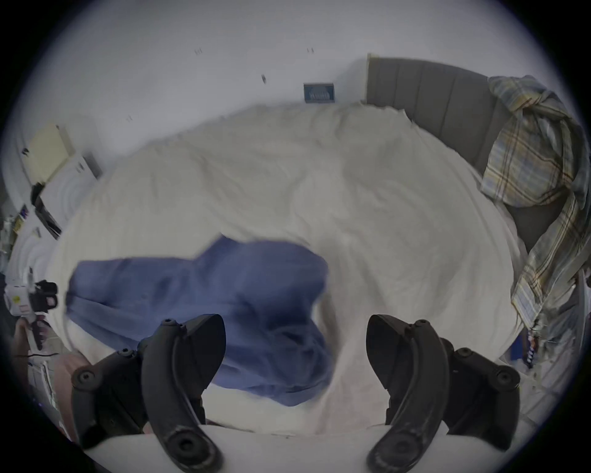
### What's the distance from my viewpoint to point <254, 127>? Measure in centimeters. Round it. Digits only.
54

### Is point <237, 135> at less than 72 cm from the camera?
Yep.

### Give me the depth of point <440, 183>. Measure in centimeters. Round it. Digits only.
26

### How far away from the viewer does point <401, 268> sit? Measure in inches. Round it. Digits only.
7

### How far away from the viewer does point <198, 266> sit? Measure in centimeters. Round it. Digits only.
21

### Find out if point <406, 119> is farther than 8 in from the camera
Yep.

